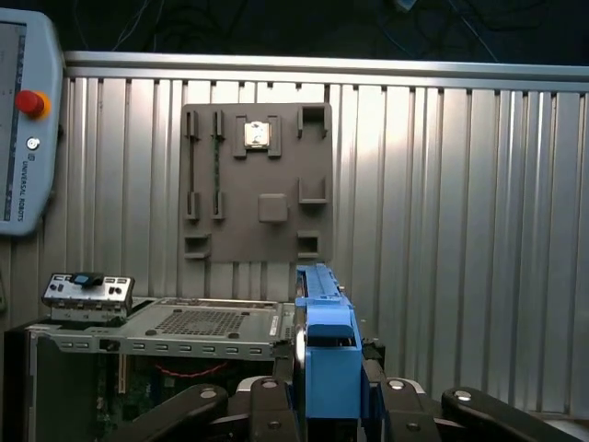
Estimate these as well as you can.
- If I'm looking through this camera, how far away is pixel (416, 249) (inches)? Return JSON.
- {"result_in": 20.0}
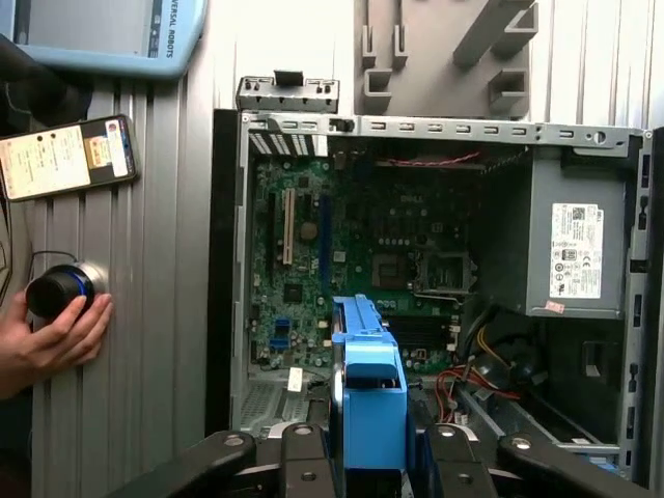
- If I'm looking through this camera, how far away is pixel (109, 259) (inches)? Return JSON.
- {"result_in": 19.5}
